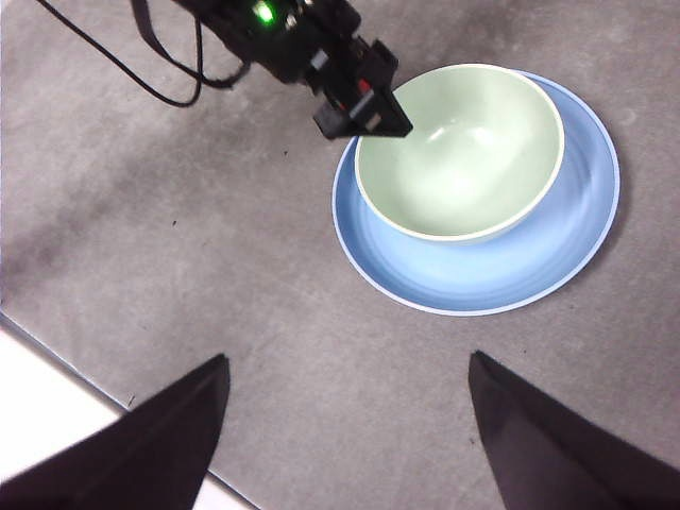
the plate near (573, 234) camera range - 13.0 inches
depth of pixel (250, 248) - 16.2 inches
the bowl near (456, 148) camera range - 15.2 inches
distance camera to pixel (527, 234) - 13.5 inches
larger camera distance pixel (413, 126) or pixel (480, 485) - pixel (413, 126)
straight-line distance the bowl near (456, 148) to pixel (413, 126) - 1.6 inches
